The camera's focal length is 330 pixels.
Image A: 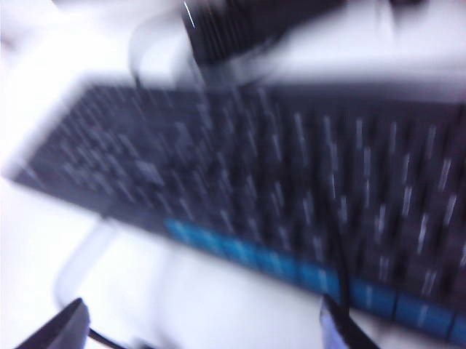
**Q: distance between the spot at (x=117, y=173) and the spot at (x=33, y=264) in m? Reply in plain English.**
About 0.101 m.

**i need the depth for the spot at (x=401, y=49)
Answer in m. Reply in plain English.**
Around 0.264 m.

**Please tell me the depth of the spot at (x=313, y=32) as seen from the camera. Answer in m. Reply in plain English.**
0.313 m, roughly.

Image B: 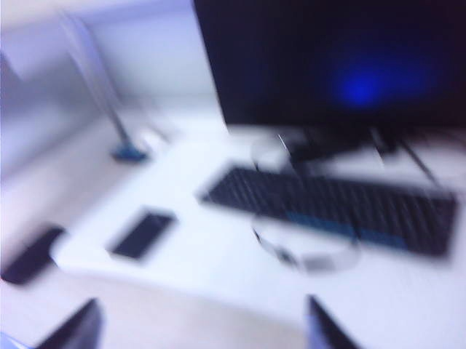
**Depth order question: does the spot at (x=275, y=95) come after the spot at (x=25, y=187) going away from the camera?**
no

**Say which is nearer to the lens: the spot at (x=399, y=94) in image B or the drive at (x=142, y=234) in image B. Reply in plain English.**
The spot at (x=399, y=94) in image B is nearer.

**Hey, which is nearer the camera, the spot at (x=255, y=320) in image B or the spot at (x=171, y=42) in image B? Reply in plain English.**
The closer one is the spot at (x=255, y=320) in image B.

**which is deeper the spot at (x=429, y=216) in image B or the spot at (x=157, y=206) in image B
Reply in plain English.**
My answer is the spot at (x=157, y=206) in image B.

